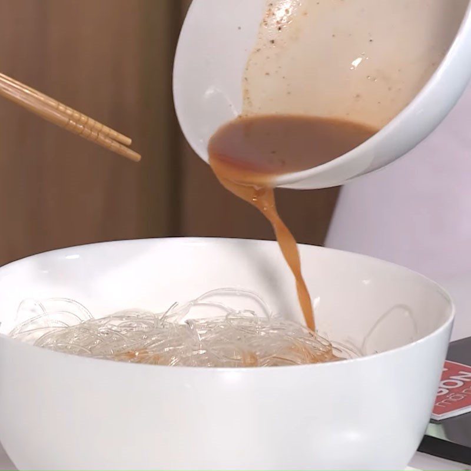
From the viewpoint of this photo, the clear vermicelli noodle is 0.524 m away.
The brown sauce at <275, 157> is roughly 0.076 m across.
